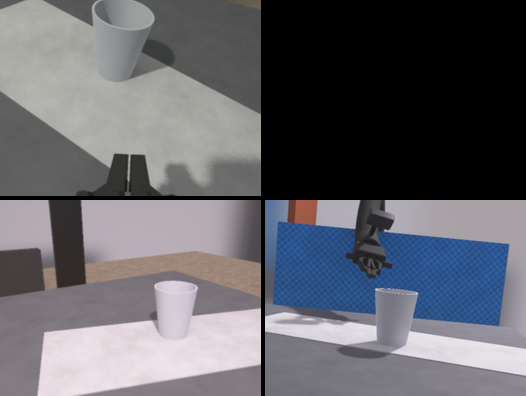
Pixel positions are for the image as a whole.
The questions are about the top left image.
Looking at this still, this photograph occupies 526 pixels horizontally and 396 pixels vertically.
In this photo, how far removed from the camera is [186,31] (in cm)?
49.3

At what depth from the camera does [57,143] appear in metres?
0.265

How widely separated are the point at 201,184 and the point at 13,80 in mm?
286

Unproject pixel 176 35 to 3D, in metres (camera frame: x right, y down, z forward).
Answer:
(0.100, -0.136, 0.474)

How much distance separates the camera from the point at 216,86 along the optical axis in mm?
385

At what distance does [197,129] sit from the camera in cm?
31.3

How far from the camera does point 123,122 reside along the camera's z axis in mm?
298

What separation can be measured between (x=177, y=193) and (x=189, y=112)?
12.4cm

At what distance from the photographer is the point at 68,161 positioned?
0.830ft

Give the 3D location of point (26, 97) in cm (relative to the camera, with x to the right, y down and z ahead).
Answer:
(-14.1, -0.1, 29.8)

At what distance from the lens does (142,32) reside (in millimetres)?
276

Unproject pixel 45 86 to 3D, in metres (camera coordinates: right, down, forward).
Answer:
(-0.121, -0.016, 0.316)

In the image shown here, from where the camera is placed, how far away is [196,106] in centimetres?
34.3

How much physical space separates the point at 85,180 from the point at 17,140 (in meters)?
0.093

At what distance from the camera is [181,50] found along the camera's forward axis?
0.439 metres

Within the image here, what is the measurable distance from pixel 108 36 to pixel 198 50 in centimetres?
24.3

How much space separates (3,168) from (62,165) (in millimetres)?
59
